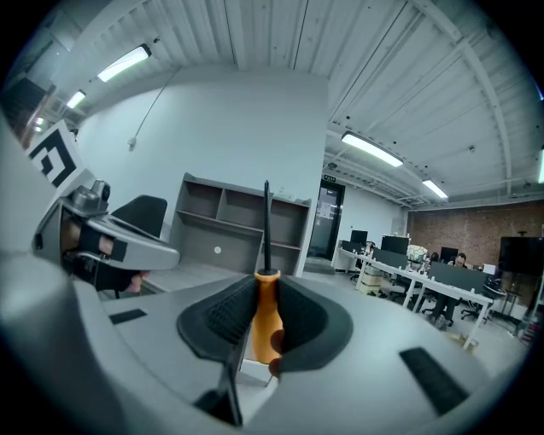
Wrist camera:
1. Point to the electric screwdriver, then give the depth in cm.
No electric screwdriver visible
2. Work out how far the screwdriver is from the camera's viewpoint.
~10.3cm
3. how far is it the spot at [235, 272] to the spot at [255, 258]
~17.4cm
